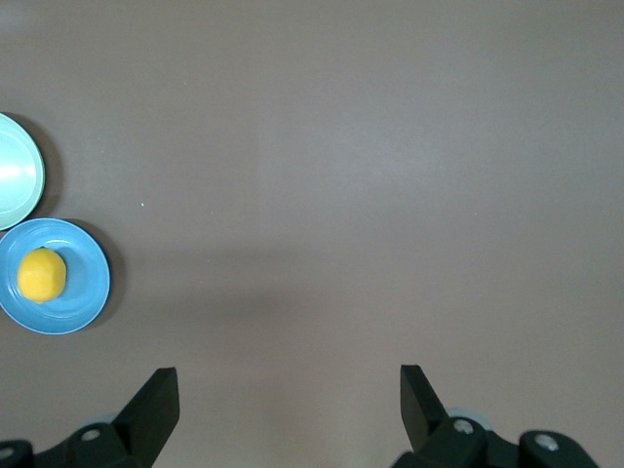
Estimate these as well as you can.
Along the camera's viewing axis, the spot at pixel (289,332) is 65.7 cm out.
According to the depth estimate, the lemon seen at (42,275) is 58.7 cm from the camera.
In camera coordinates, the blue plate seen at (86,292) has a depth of 64.3 cm.
